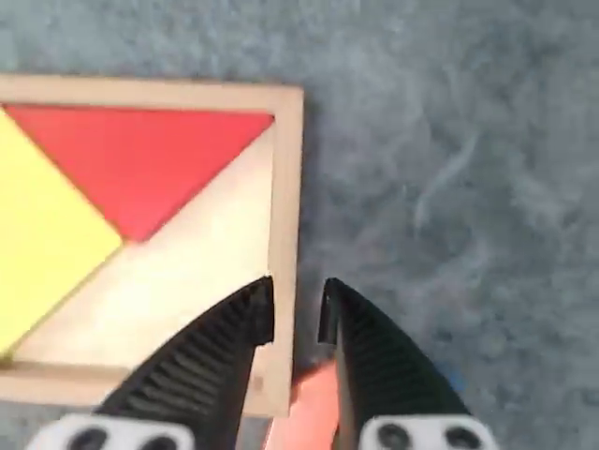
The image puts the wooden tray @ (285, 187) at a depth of 0.153 m.
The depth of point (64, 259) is 0.155 m.
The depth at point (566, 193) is 0.168 m.
